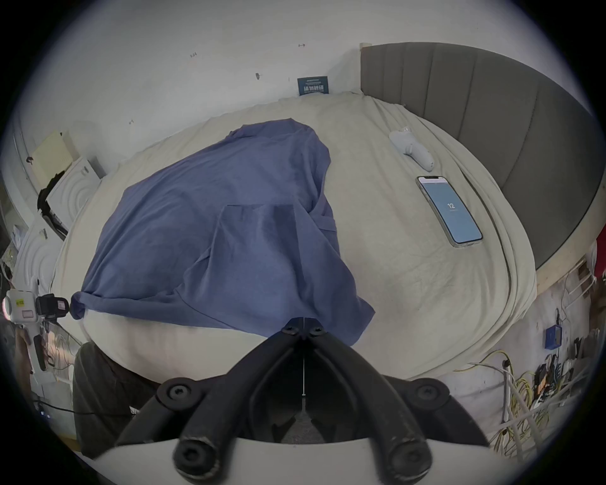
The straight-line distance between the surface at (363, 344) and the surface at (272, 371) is 4.8 in.
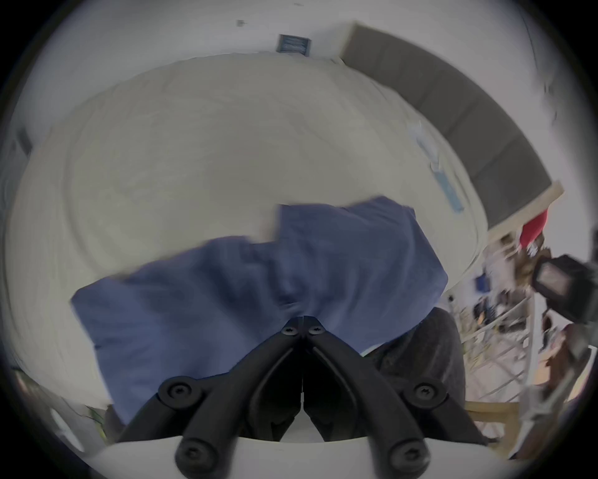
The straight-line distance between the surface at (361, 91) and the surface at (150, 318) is 32.0 in.
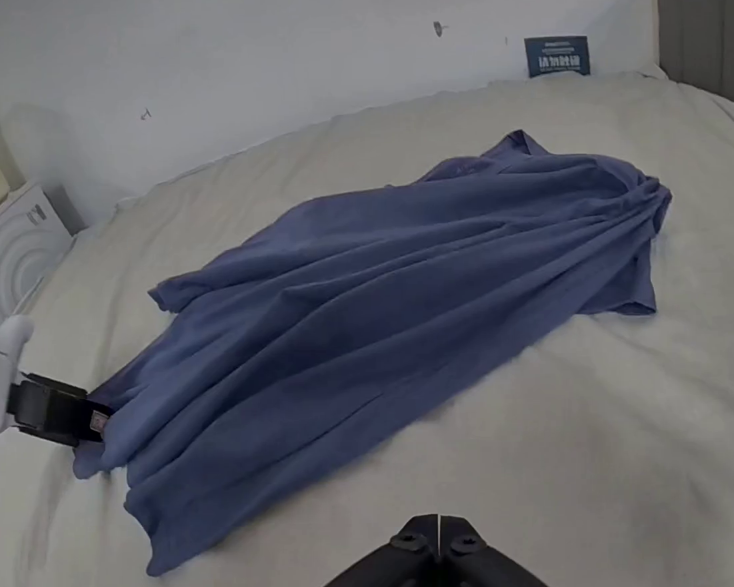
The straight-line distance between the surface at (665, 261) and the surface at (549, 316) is 4.4 in.
